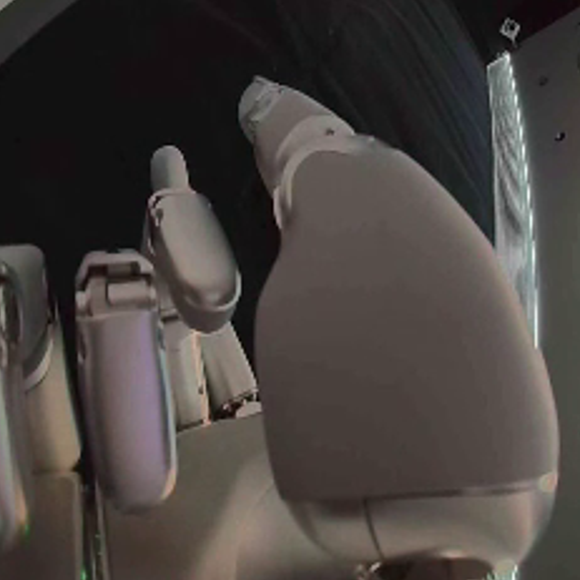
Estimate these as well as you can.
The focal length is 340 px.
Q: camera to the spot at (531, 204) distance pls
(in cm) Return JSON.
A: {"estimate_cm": 162.9}
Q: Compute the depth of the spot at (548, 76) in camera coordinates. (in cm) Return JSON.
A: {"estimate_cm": 186.1}
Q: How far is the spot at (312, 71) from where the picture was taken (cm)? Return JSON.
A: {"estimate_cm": 85.7}
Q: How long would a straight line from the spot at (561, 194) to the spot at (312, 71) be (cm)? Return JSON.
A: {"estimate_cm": 157.1}
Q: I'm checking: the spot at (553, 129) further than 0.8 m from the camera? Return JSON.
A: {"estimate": true}
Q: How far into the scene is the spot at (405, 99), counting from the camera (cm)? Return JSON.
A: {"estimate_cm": 124.0}
